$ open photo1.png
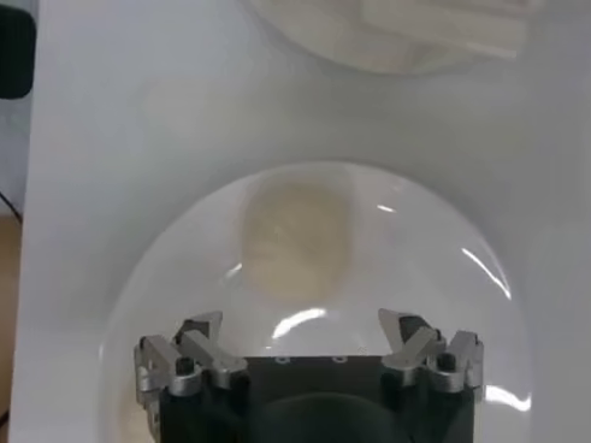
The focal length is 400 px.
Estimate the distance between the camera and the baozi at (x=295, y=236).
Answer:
292 millimeters
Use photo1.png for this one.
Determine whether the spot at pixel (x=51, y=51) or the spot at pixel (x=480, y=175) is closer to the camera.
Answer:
the spot at pixel (x=51, y=51)
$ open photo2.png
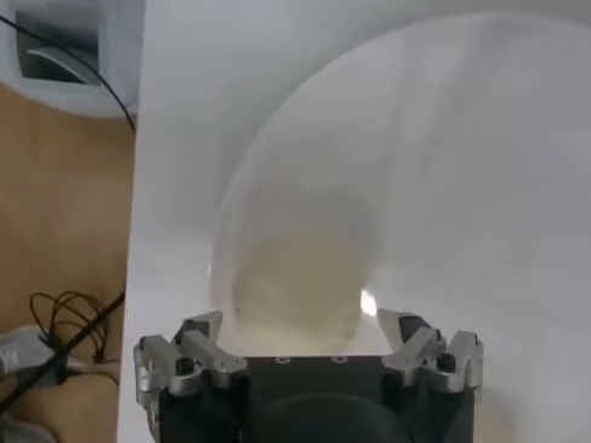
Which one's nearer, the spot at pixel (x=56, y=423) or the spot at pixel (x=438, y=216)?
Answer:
the spot at pixel (x=438, y=216)
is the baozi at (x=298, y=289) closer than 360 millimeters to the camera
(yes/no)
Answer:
yes
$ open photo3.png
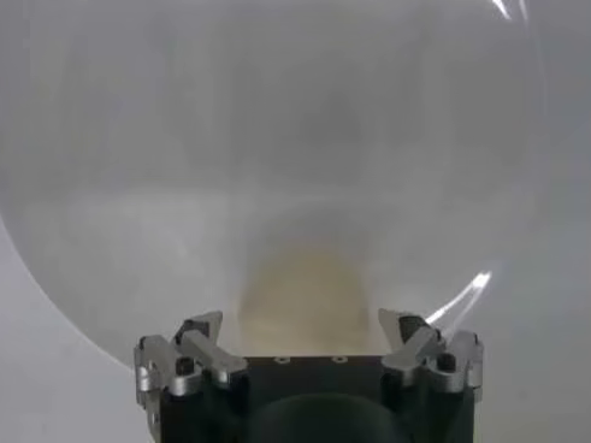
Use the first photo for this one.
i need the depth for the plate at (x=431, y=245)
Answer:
304 millimeters
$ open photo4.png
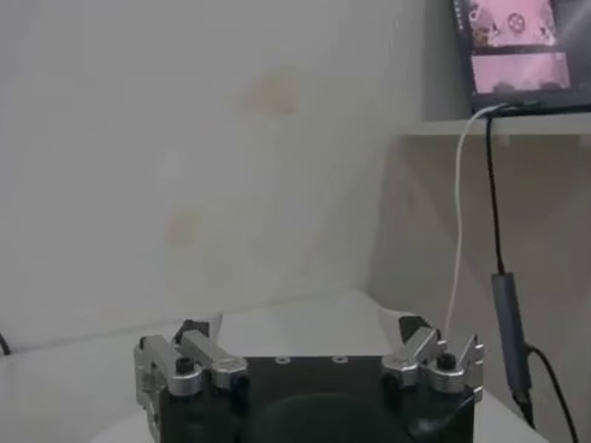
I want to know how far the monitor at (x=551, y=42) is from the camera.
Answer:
657 millimeters
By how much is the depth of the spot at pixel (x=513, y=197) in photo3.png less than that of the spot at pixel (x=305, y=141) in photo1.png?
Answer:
49 millimeters
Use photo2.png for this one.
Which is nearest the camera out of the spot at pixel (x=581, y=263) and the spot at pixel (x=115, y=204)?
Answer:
the spot at pixel (x=581, y=263)
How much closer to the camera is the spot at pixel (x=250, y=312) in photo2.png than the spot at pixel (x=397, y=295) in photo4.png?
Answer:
456 millimeters
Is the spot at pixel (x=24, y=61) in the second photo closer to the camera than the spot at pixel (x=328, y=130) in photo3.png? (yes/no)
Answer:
no
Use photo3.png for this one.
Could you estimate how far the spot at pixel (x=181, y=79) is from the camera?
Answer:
224 millimeters
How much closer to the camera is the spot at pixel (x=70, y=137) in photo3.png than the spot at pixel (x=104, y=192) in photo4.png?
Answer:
320 millimeters
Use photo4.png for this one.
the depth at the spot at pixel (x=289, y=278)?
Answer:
642 millimeters
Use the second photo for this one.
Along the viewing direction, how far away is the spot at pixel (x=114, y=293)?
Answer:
1073 millimeters
